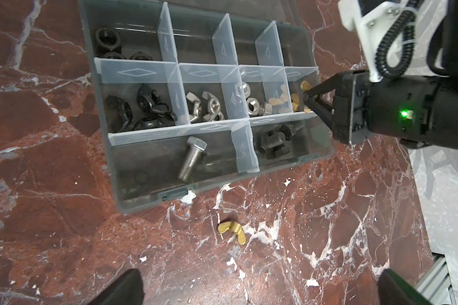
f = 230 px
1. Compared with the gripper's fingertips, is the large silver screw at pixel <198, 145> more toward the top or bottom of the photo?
The large silver screw at pixel <198, 145> is closer to the top edge than the gripper's fingertips.
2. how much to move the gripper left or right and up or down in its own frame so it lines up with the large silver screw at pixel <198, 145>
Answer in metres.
The gripper should go 0.074 metres to the left and 0.032 metres down.
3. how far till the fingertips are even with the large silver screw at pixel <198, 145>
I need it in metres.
Something like 0.192 metres.
